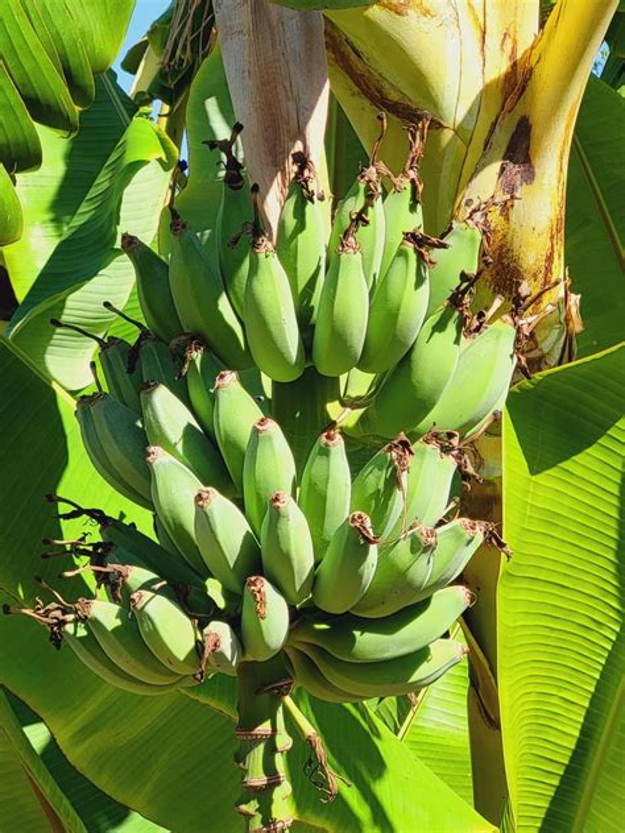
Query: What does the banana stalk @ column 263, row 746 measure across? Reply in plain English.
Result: For the banana stalk @ column 263, row 746, the width is 0.04 meters.
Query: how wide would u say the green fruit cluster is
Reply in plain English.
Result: The breadth of the green fruit cluster is about 0.32 meters.
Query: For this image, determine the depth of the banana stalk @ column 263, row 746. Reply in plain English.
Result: As far as I can tell, the banana stalk @ column 263, row 746 is 1.21 meters from the camera.
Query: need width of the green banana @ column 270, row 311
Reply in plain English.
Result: The span of the green banana @ column 270, row 311 from edge to edge is 0.04 meters.
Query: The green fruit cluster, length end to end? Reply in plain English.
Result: The true length of the green fruit cluster, not its pixel size, is 0.51 meters.
